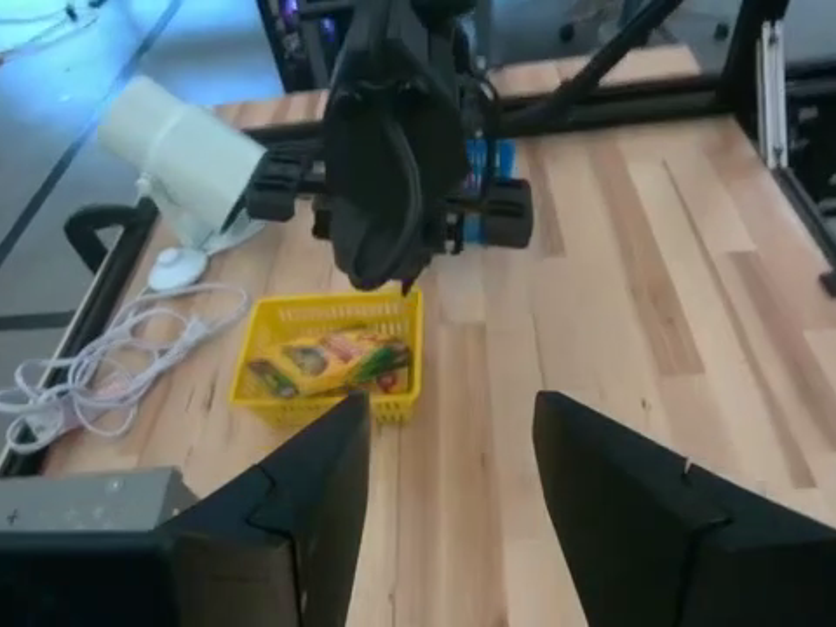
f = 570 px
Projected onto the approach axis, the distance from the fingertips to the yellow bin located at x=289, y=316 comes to thirty-nine centimetres.
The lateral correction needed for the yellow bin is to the left.
